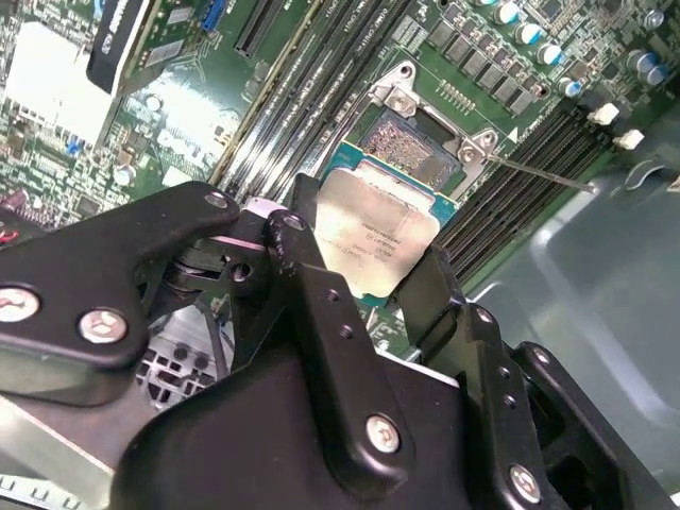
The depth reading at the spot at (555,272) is 0.228 meters.
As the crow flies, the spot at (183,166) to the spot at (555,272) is 0.211 meters.
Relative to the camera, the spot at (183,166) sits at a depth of 0.229 meters.
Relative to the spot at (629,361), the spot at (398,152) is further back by 0.049 meters.
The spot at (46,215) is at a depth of 0.245 meters.
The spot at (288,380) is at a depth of 0.073 meters.
